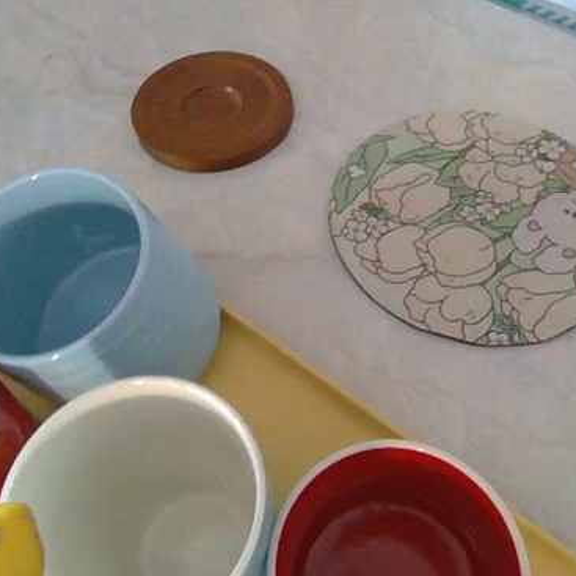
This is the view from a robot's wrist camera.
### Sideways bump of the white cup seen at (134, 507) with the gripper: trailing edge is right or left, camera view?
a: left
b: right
b: right

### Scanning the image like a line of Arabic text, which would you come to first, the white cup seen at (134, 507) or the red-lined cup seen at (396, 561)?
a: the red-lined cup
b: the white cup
a: the red-lined cup

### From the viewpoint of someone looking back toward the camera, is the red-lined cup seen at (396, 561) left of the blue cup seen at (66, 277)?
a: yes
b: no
a: yes

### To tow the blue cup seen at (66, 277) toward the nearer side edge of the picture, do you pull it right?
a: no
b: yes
a: no

